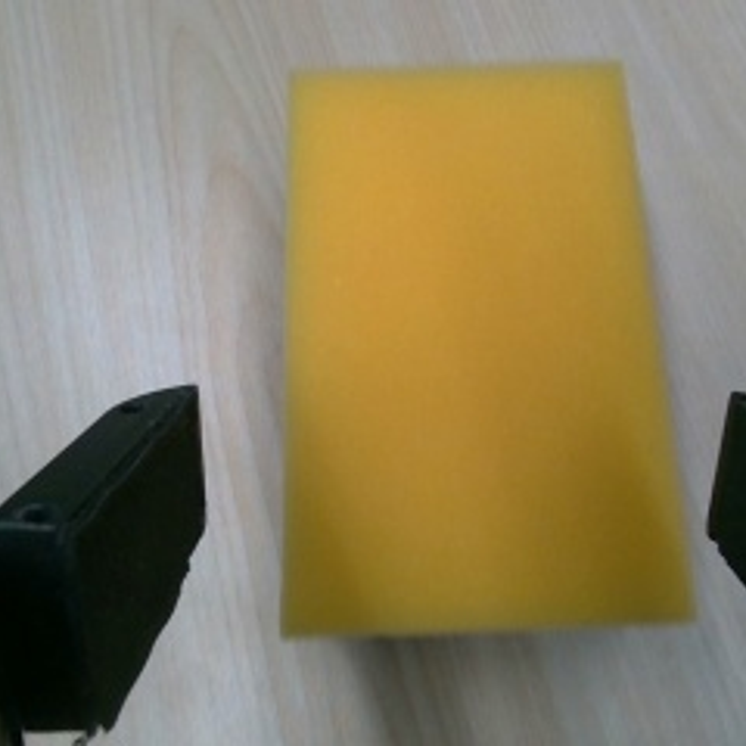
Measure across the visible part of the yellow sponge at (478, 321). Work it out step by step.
True span: about 10.9 cm
Edge pixels: (471, 69), (488, 629)
Span in pixels = sqrt((488 - 471)^2 + (629 - 69)^2) = 560 px
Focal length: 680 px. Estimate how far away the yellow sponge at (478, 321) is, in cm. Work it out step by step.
Distance = focal length * true span / span in pixels = 680 * 10.9 / 560 = 13.2 cm
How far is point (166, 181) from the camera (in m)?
0.17
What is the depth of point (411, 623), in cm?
11.4
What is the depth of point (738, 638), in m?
0.14
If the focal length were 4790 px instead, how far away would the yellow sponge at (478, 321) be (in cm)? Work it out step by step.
Distance = focal length * true span / span in pixels = 4790 * 10.9 / 560 = 93.2 cm
